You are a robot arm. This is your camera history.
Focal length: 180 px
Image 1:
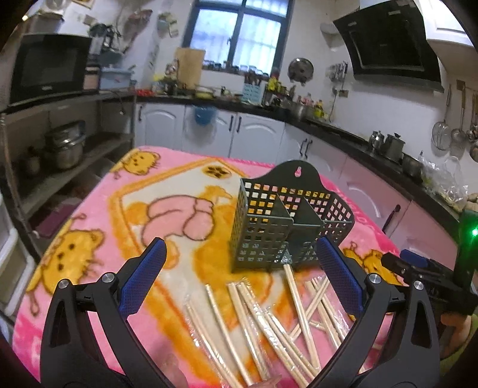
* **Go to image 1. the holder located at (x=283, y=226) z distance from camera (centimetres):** 23.0
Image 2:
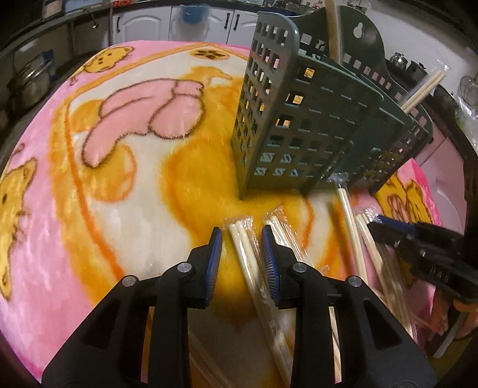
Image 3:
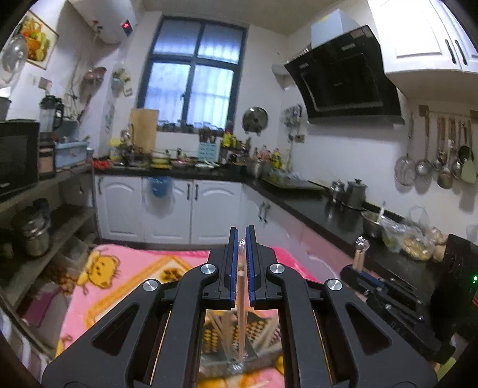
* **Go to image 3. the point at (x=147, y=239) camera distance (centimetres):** 142.6
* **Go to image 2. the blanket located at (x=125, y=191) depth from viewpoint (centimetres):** 12.2
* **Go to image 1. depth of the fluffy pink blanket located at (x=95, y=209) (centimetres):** 29.7
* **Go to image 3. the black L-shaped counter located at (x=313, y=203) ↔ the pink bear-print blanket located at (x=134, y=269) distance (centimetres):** 93.2
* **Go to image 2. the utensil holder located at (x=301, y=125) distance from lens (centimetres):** 9.4
